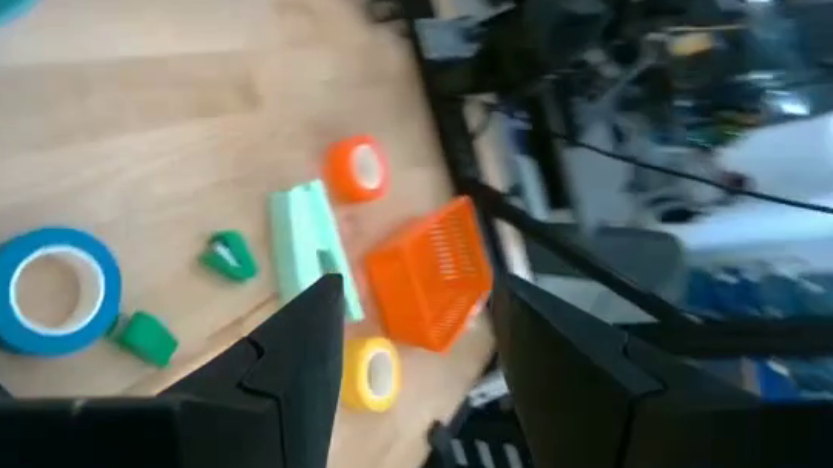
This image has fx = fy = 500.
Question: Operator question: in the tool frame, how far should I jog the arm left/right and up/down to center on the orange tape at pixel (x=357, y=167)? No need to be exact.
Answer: 1 in left and 3 in down

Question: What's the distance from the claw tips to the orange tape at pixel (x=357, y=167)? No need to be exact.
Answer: 14 in

